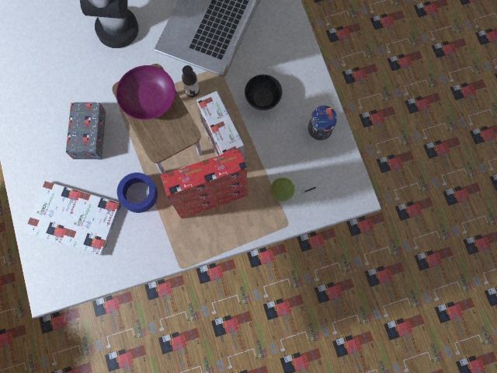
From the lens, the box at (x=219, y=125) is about 4.6 feet away.
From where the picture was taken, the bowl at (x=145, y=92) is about 4.8 feet away.
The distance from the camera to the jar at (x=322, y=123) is 5.0 feet.
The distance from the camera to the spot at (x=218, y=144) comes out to 4.6 feet.
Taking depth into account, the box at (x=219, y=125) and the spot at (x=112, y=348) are 4.5 feet apart.
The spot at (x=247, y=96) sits 5.3 feet from the camera.
